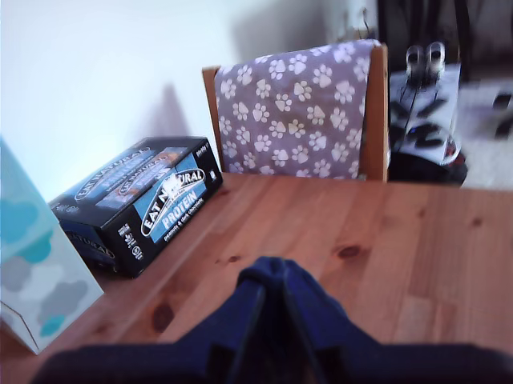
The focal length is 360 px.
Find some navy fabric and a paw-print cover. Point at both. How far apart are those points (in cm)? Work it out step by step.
Navy fabric: at (313, 308), depth ≈ 9.6 cm
Paw-print cover: at (296, 111), depth ≈ 61.0 cm
Difference in the image plane ≈ 17.9 cm
Depth difference = 61.0 - 9.6 = 51.4 cm
Straight-line distance = √(difference in the image plane² + depth difference²) = √(17.9² + 51.4²) = 54.4 cm
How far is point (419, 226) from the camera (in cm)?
44.7
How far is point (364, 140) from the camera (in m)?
0.588
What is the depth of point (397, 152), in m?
0.897
